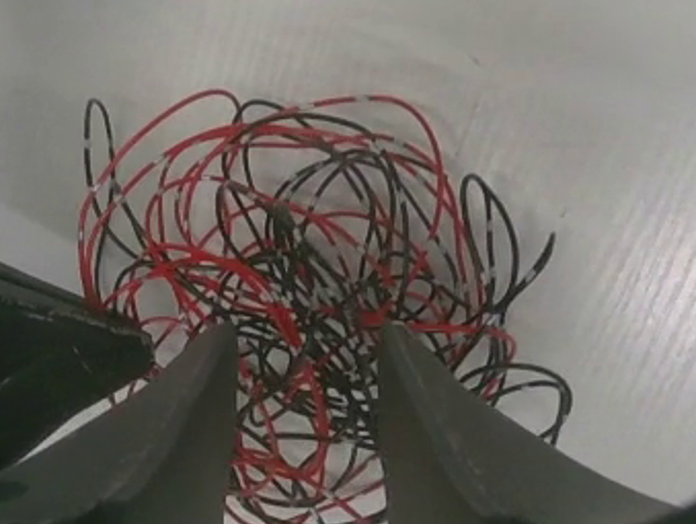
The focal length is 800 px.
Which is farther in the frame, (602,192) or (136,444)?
(602,192)

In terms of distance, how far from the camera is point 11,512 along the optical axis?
67mm

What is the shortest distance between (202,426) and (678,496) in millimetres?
166

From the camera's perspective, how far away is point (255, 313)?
241 millimetres

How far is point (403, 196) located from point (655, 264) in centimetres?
7.2

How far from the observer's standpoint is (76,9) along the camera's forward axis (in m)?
0.258

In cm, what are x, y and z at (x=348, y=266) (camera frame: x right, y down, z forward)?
(0.0, 0.1, 23.9)

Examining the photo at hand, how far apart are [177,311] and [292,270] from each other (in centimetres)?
4.3

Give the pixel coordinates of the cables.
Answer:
(306, 251)

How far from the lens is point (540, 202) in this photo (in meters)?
0.229

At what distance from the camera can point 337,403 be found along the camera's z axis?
0.776 ft

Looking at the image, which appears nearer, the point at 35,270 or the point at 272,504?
the point at 272,504

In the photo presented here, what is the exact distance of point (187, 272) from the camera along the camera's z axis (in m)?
0.251

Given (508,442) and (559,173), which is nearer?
(508,442)

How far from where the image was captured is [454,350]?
231mm

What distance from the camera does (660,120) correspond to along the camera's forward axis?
0.724ft

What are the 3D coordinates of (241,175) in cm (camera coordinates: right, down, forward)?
(-3.3, -2.7, 24.8)

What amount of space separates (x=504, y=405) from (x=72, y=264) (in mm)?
146
